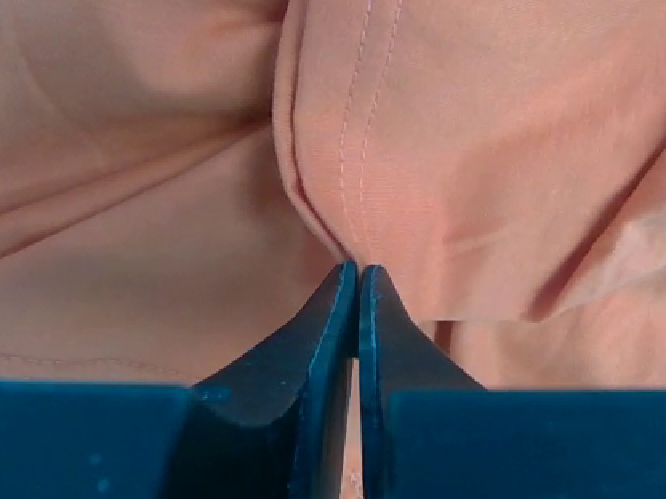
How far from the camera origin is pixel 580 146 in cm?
15.3

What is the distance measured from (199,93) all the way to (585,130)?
95 mm

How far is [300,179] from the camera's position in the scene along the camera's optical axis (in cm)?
14.8

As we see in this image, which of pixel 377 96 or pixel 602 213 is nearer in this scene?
pixel 377 96

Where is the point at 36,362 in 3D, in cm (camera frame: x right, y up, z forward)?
(-8.2, -3.1, 18.2)

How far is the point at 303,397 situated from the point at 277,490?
0.022 m

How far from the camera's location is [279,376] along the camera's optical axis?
8.4 cm

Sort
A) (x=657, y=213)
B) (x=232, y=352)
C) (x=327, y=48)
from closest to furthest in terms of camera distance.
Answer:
(x=327, y=48), (x=657, y=213), (x=232, y=352)

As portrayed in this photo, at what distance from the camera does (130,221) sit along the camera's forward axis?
6.67 inches

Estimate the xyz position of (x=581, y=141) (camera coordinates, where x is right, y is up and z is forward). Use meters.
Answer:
(0.063, 0.027, 0.153)

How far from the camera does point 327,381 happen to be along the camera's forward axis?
0.083 metres

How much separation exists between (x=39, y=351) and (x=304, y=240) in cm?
7.9

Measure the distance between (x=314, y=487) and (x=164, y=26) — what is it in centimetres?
10.9

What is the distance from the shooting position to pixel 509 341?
0.694ft

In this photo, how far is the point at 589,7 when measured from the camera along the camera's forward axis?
0.133 metres

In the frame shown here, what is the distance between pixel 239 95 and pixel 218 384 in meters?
0.089

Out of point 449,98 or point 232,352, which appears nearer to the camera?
point 449,98

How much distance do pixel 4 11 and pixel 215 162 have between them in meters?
0.056

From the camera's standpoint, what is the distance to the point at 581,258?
0.173 metres

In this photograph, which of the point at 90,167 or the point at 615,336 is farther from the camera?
the point at 615,336

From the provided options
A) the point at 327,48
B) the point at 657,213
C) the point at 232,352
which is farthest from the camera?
the point at 232,352

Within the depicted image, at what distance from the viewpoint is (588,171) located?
156mm

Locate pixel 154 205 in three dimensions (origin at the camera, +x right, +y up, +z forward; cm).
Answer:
(-4.6, 1.2, 16.8)
